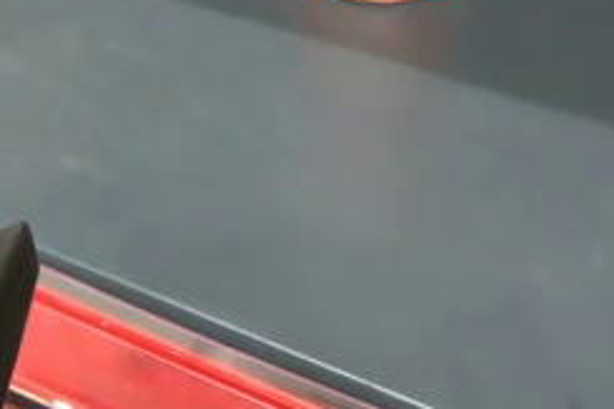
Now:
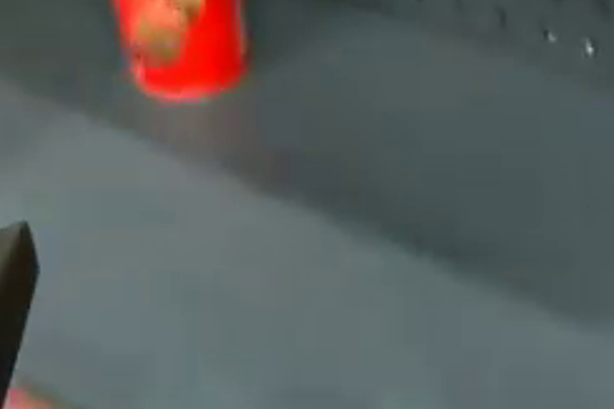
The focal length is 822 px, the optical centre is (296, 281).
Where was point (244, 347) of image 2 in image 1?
[544, 260]
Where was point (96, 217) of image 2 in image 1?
[295, 122]
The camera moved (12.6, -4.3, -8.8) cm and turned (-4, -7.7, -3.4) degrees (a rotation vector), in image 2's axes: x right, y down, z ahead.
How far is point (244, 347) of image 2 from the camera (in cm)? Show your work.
Same point in image 1: (544, 260)
Lens distortion: small
Without the rotation = (544, 260) rotated by (4, 7.7, 3.4) degrees = (674, 219)
Shift in x = 674 − 244 = 430 px
Pixels from centre = 674 − 296 = 378 px
Depth = (focal length × move right − pixels from centre × move ahead) ÷ shift = (822 × 12.6 − 378 × (-8.8)) ÷ 430 = (10357.2 − (-3326.4)) ÷ 430 = 13683.6 ÷ 430 = 31.8 cm
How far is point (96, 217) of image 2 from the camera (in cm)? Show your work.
Same point in image 1: (295, 122)
Lens distortion: small
Without the rotation = (295, 122) rotated by (4, 7.7, 3.4) degrees = (418, 63)
Shift in x = 418 − 96 = 322 px
Pixels from centre = 418 − 296 = 122 px
Depth = (focal length × move right − pixels from centre × move ahead) ÷ shift = (822 × 12.6 − 122 × (-8.8)) ÷ 322 = (10357.2 − (-1073.6)) ÷ 322 = 11430.8 ÷ 322 = 35.5 cm
